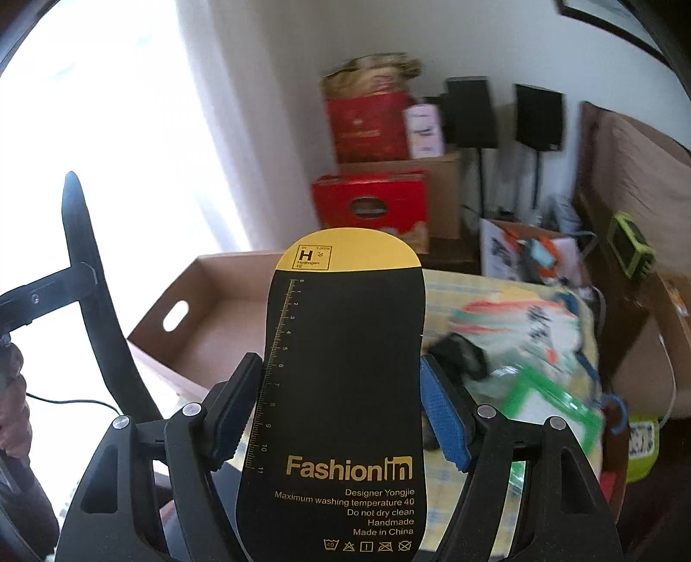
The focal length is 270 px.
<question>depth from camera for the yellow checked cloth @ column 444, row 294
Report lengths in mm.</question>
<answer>Approx. 399 millimeters</answer>
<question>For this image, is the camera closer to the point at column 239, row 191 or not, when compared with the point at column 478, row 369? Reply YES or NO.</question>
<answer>NO</answer>
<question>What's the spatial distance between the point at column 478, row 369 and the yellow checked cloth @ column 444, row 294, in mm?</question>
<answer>Approx. 161 millimeters</answer>
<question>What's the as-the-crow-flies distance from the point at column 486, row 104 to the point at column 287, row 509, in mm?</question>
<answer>Approx. 878 millimeters</answer>
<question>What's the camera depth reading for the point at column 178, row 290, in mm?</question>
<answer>Approx. 443 millimeters</answer>
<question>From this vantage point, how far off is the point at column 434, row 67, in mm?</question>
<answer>Approx. 690 millimeters</answer>
